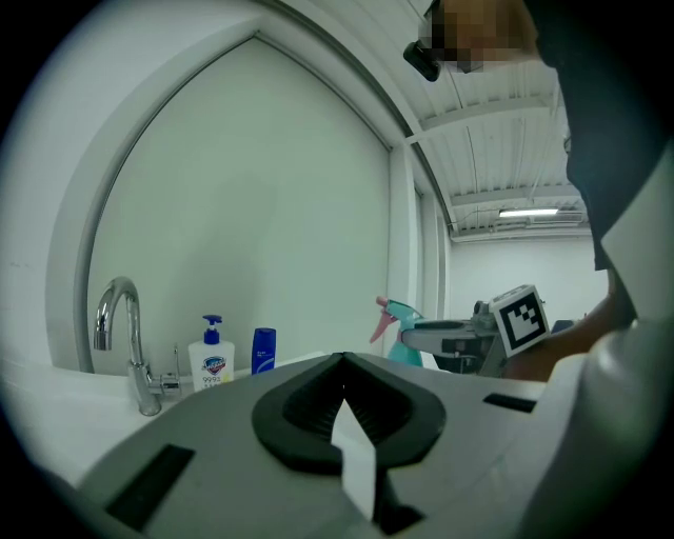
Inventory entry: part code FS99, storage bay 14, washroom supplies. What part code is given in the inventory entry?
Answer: FS99
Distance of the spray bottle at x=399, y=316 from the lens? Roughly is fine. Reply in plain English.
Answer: Somewhere near 24 cm.
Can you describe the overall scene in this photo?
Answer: A fisheye view looks past a grey gripper with black tips towards a white sink area with a chrome tap and several bottles in front of a large pale panel. On the right, a person is partly in view near a device bearing a black-and-white square marker. The room has white walls and a white ceiling with a light fixture.
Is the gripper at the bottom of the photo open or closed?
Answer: Its black tips meet at the far end, so it looks closed.
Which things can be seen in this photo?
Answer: A tap, a pump bottle, a blue bottle, a spray bottle, a black-and-white marker, a gripper, a ceiling light and part of a person are in view.
